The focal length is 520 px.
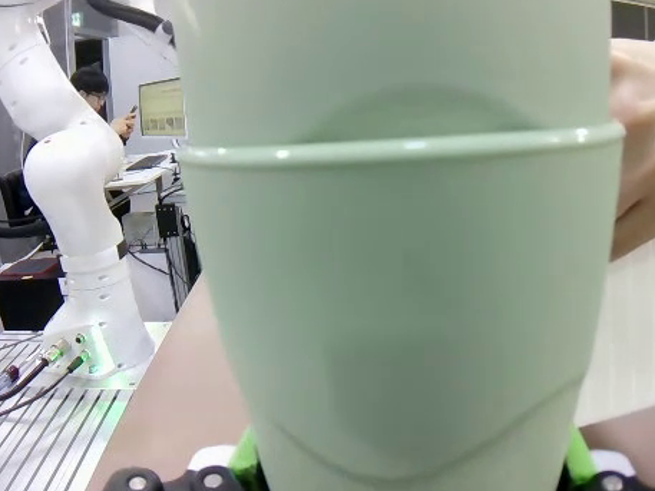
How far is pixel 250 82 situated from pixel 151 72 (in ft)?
20.084

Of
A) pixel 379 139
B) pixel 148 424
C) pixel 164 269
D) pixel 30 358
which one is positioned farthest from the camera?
pixel 164 269

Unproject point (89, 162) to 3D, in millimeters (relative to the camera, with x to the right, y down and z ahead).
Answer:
(-355, -122, 703)

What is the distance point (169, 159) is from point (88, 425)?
2.486 meters

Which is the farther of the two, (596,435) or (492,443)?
(596,435)

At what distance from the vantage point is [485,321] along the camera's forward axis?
0.211 ft

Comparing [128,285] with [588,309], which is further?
[128,285]

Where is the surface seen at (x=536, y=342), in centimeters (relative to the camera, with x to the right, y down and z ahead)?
(2.9, 1.4, 6.8)

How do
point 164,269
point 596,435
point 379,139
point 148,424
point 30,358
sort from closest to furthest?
point 379,139, point 596,435, point 148,424, point 30,358, point 164,269

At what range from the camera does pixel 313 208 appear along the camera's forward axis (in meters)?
0.062

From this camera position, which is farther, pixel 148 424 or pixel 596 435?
pixel 148 424

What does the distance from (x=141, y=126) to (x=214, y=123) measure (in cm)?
365.0

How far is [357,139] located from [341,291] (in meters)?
0.019

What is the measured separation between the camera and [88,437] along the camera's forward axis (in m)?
0.650

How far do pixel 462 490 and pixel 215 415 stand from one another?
0.438 meters

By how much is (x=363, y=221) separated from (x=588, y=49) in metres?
0.038

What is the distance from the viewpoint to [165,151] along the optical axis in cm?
333.3

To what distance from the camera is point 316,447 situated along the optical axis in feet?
0.259

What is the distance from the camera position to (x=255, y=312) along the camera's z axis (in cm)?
7.3

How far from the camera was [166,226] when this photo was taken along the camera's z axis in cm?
248.6

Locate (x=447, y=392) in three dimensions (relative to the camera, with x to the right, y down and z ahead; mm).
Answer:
(17, 21, 68)

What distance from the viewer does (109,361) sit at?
79.0 cm

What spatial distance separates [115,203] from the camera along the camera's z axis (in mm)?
2546
